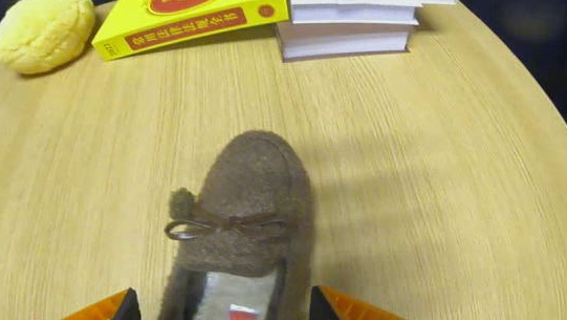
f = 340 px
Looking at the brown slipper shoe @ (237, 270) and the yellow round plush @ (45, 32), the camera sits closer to the brown slipper shoe.
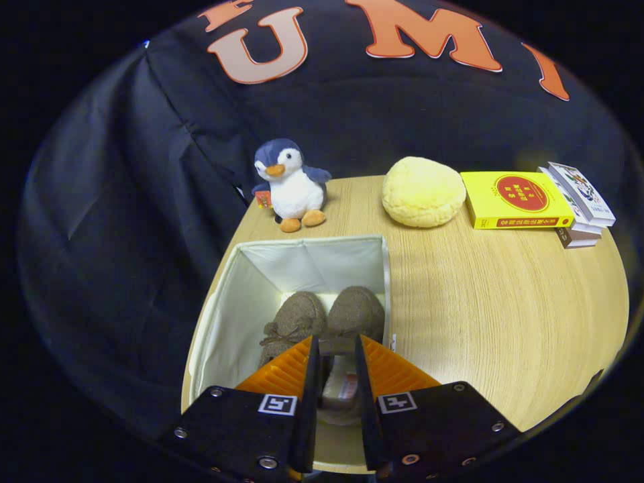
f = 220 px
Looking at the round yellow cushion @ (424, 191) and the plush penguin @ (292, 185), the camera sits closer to the round yellow cushion.
